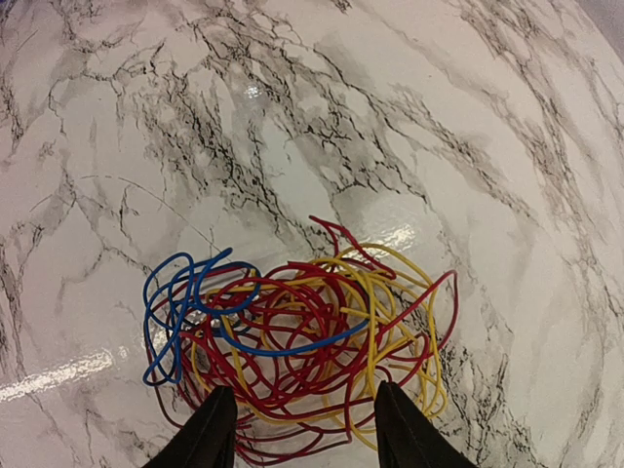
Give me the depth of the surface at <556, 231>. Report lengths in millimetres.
182
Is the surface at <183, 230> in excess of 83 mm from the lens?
yep
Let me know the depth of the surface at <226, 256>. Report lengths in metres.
0.171
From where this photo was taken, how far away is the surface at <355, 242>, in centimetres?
17.6
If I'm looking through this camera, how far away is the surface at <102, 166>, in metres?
0.181
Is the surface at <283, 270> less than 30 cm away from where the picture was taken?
yep
